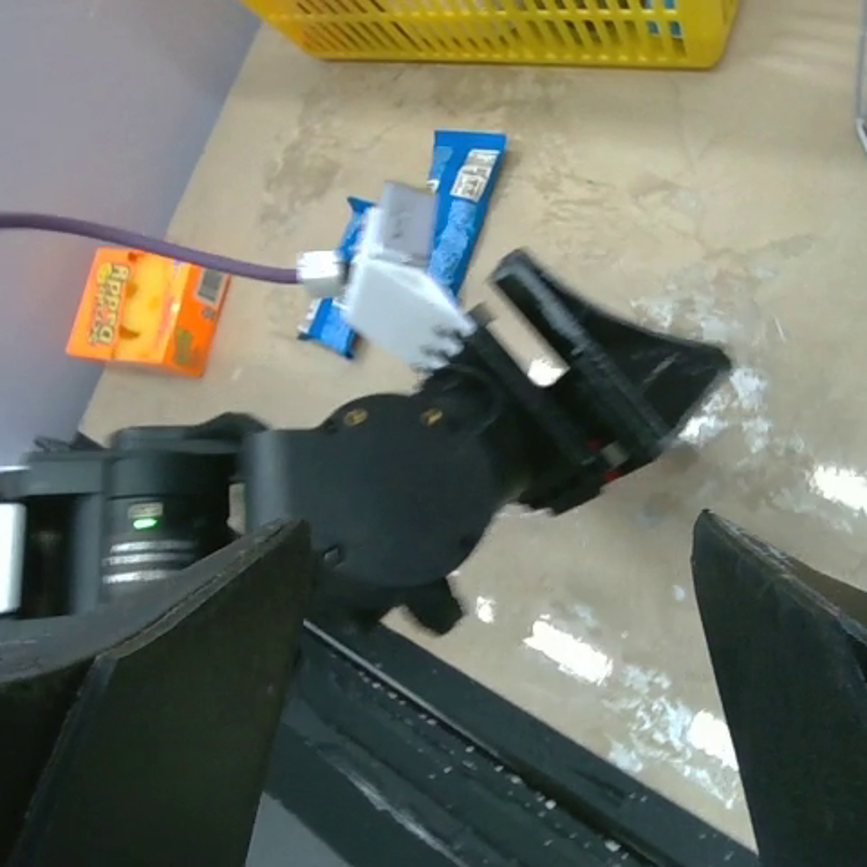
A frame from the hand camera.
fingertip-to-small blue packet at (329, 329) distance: 43.0 cm
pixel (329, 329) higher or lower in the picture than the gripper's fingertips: higher
